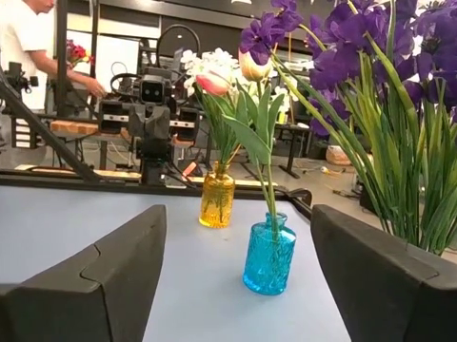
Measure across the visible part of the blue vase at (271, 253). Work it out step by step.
Actual size ≈ 5.9 cm
Opposite edges: (248, 249), (291, 257)
Size in pixels = √((291 - 248)² + (257 - 249)²) = 44 px
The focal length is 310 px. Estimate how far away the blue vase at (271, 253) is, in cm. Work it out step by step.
Distance from the camera = focal length × actual size / size in pixels = 310 × 5.9 / 44 = 41.6 cm
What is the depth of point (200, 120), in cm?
62.2
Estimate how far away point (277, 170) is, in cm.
476.8
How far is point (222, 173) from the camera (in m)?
0.600
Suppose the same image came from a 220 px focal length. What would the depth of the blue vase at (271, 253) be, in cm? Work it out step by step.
Distance from the camera = focal length × actual size / size in pixels = 220 × 5.9 / 44 = 29.5 cm
